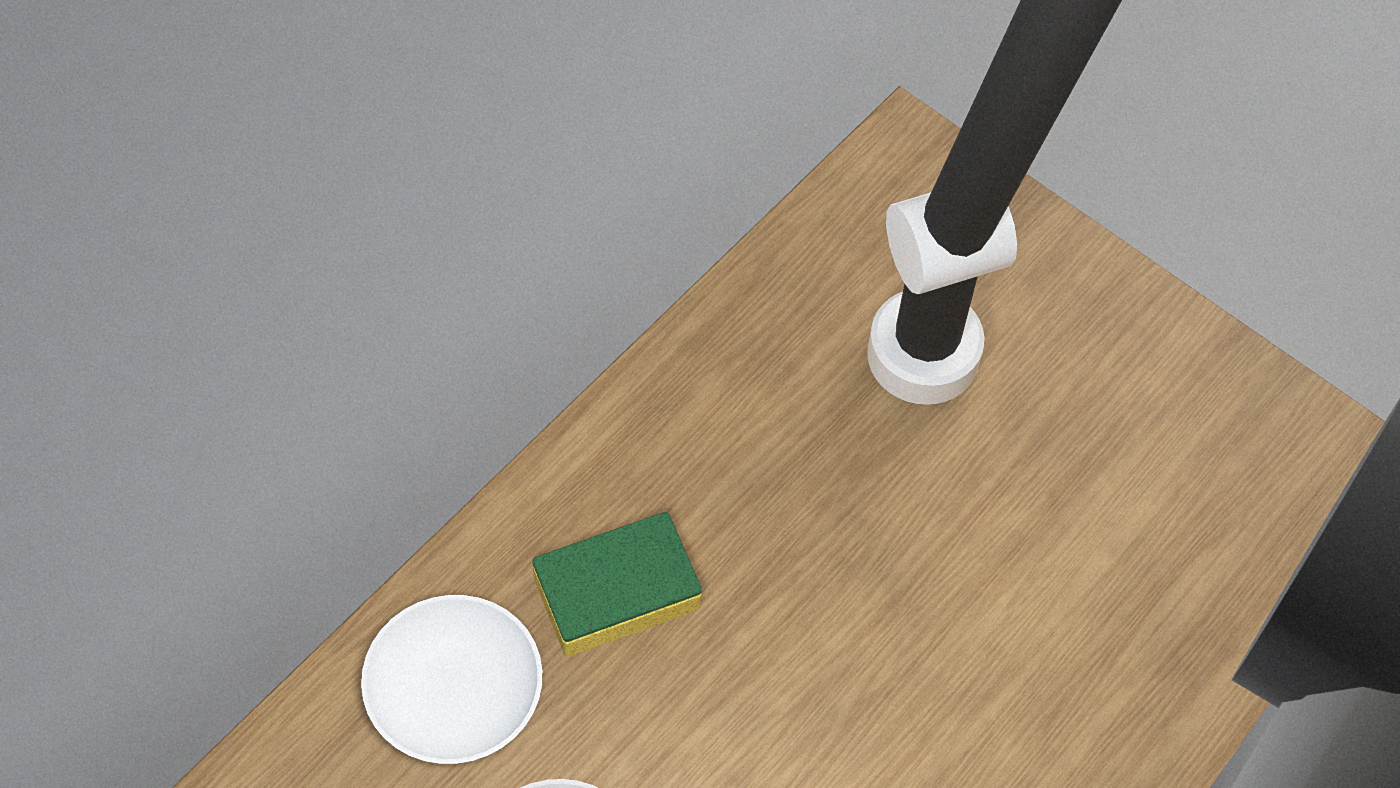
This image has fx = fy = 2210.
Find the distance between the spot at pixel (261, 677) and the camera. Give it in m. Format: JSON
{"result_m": 2.17}
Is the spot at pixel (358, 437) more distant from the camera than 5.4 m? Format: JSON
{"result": false}
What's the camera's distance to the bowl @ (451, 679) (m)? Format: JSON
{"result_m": 1.43}
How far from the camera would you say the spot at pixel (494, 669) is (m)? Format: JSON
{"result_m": 1.44}
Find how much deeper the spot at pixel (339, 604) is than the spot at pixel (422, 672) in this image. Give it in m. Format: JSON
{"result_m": 0.77}
